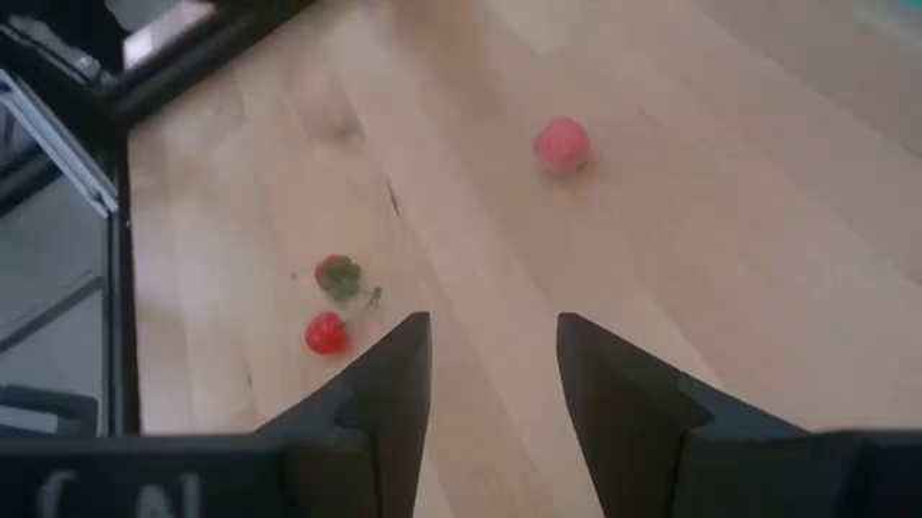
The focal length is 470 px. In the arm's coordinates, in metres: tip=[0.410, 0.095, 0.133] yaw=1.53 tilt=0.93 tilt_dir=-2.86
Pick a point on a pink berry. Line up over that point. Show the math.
Pink berry: at (562, 143)
Going straight down, the gripper lands at: (597, 430)
Gap right in the picture ≈ 0.005 m (as if seen from straight overhead; perspective puts the point's pixel left of the landing spot)
Gap up in the picture ≈ 0.153 m
Picture right, in the arm's axes = (cos(yaw), sin(yaw)) = (cos(1.53), sin(1.53)) = (0.041, 0.999)
Picture up, in the arm's axes = (-sin(yaw), cos(yaw)) = (-0.999, 0.041)
Move = gap right × picture right + gap up × picture up = 0.005 × (0.041, 0.999) + 0.153 × (-0.999, 0.041) = (-0.153, 0.011) m
Goal = tip + move = (0.410, 0.095) + (-0.153, 0.011) = (0.257, 0.106) m
Length of the move = √((-0.153)² + 0.011²) = 0.153 m
Lined up before the move (within 0.02 m)? 0.153 ≥ 0.02, so no
